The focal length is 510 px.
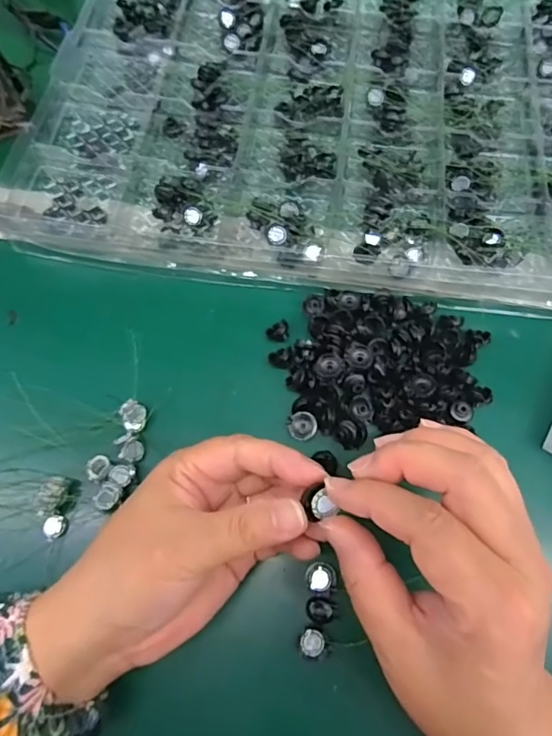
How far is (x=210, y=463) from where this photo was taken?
234 millimetres

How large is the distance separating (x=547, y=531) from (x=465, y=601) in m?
0.160

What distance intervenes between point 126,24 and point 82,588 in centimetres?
41.6

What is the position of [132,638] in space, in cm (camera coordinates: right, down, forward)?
(-5.8, 11.0, 22.4)

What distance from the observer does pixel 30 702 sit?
220 millimetres

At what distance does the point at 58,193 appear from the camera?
13.95 inches

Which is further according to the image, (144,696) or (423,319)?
(423,319)

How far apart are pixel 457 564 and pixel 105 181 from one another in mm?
324

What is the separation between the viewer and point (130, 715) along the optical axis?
272 millimetres

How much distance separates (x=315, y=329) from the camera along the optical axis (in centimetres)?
32.6

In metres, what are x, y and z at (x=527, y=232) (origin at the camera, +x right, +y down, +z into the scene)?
(0.173, -0.094, 0.328)

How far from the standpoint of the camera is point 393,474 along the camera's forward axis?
194mm

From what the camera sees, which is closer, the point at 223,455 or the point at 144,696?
the point at 223,455

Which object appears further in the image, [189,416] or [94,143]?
[94,143]

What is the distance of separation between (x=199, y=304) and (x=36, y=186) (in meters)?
0.139

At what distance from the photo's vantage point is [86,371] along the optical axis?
0.343 meters

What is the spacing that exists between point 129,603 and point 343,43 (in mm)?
431

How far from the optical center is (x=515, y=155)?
0.354m

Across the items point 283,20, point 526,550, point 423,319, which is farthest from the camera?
point 283,20

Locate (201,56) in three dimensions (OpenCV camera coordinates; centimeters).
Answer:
(-5.9, -25.3, 39.8)

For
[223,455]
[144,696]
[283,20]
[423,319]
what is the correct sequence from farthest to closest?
[283,20] → [423,319] → [144,696] → [223,455]

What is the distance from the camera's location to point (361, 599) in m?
0.194

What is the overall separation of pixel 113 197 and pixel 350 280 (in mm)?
172
